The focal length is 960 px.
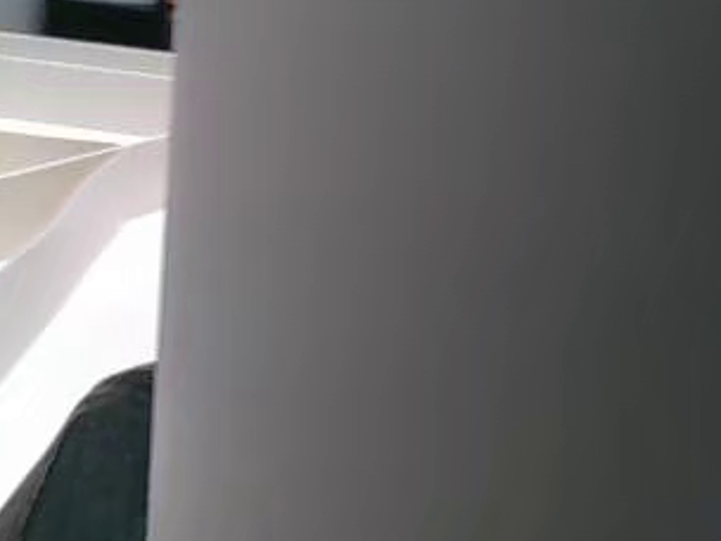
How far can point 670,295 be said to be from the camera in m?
0.054

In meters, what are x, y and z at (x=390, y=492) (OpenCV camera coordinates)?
(0.002, 0.014, 0.060)

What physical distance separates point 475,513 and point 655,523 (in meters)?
0.011

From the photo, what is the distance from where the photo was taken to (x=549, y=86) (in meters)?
0.052

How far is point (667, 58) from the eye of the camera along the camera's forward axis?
5.1cm

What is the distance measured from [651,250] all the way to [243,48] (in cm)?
2.7

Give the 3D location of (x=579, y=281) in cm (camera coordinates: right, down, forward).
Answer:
(1.2, 0.1, 5.4)

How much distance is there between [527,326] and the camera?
5.6cm

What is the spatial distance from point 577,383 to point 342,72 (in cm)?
2.2

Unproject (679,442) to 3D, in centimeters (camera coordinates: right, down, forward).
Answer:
(1.8, 1.0, 5.7)

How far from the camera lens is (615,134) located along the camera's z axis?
52 mm

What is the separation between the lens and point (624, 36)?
2.00 inches

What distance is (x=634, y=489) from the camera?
0.191ft

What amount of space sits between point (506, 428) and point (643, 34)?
0.076 ft

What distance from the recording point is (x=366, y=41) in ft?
0.179

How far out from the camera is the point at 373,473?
0.060 metres

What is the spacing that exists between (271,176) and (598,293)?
20 mm
